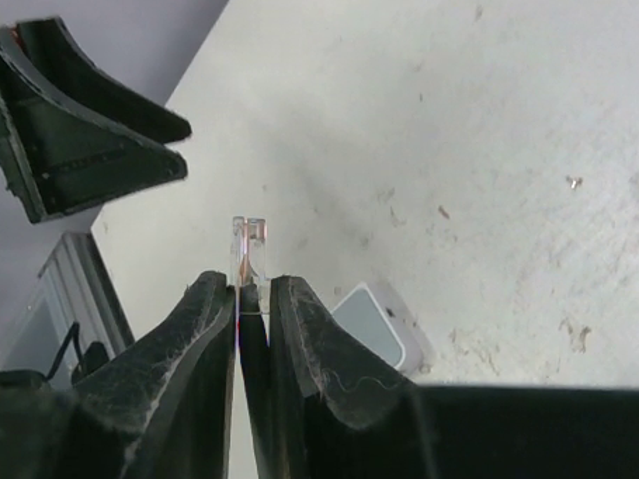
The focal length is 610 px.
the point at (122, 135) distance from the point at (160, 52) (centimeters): 44.9
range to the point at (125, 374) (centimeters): 8.1
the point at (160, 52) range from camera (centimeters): 71.7
